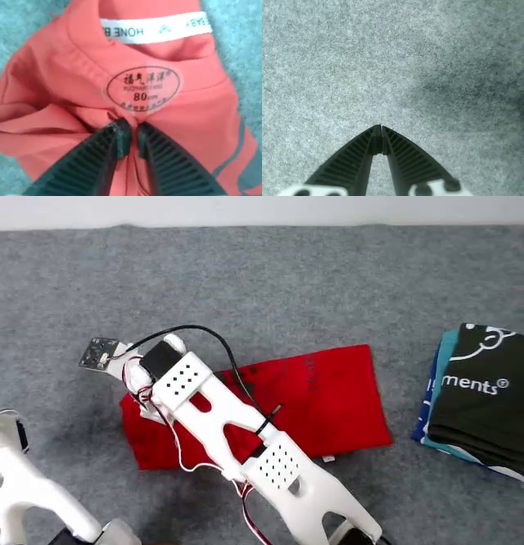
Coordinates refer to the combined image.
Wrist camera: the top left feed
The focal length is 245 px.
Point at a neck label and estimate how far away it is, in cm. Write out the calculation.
Location: (156, 27)
Opposite edges: (155, 18), (157, 43)
Apparent size = sqrt((157 - 155)^2 + (43 - 18)^2) = 25 px
Physical size: about 1.2 cm
Distance from the camera = focal length * physical size / apparent size = 245 * 1.2 / 25 = 11.8 cm
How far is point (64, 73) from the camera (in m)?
0.12
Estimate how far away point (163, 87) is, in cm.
12.7
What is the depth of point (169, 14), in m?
0.12
